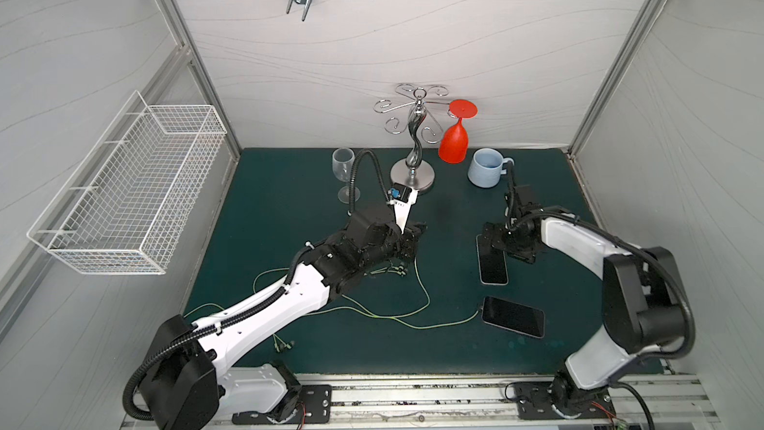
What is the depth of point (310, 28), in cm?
92.5
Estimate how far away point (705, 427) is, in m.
0.73
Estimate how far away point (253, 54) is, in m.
0.98
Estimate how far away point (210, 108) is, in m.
0.77
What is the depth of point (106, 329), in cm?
69.1
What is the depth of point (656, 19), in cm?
89.5
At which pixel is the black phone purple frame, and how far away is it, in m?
(500, 313), 1.062 m
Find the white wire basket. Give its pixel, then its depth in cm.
(128, 206), 69.7 cm
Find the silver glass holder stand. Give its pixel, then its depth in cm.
(414, 112), 94.7 cm
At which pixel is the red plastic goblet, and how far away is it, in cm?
(454, 140), 99.1 cm
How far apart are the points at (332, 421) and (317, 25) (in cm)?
92.0
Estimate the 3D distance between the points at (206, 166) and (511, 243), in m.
0.69
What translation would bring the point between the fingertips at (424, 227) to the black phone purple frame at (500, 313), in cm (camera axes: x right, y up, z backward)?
25.5, -29.4, -29.1
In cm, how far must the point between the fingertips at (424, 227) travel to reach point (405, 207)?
11.1
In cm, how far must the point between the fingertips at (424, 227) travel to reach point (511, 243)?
21.5
